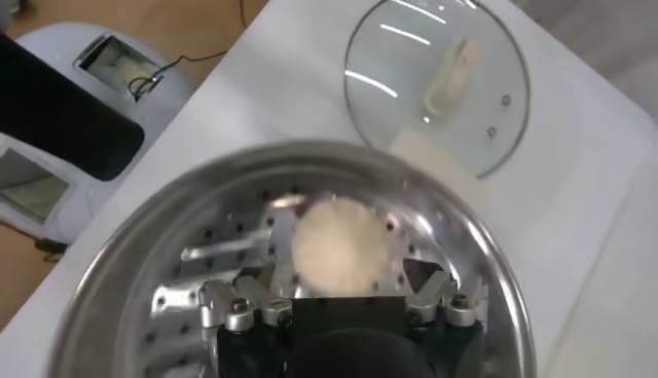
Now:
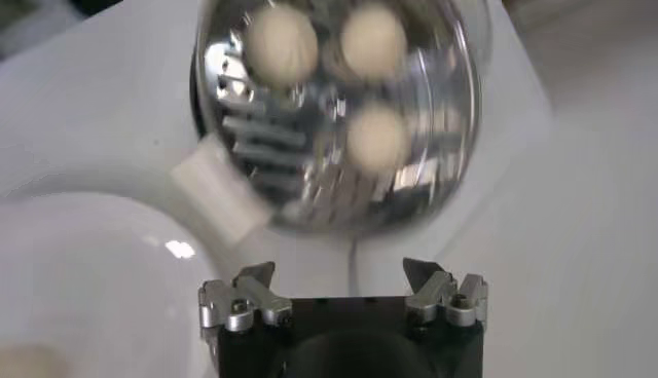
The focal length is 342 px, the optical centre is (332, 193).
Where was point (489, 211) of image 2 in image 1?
[594, 330]
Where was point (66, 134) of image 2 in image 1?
out of view
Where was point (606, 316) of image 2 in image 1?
out of view
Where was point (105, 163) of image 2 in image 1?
out of view
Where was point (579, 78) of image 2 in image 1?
out of view
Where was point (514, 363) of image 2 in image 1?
out of view
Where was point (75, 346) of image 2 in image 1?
out of view
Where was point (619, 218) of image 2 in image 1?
out of view
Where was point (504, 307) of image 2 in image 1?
out of view
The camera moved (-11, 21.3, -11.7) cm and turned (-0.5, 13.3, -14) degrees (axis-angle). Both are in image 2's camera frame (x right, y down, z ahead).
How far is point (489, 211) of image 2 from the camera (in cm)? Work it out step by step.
In image 1: (594, 330)
Lens distortion: small
Corrected for the turn = (594, 330) rotated by (0.5, -13.3, 14) degrees = (452, 353)
Shift in y = 353 - 211 = 142 px
Pixels from centre = 353 - 193 = 160 px
Depth = (focal length · move down - pixels from centre · move ahead) / shift = (342 · 21.3 - 160 · (-11.7)) / 142 = (7284.6 - (-1872)) / 142 = 9156.6 / 142 = 64.5 cm
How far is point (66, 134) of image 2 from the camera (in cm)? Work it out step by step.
In image 1: out of view, so can't triangulate
Estimated depth ≈ 40.2 cm
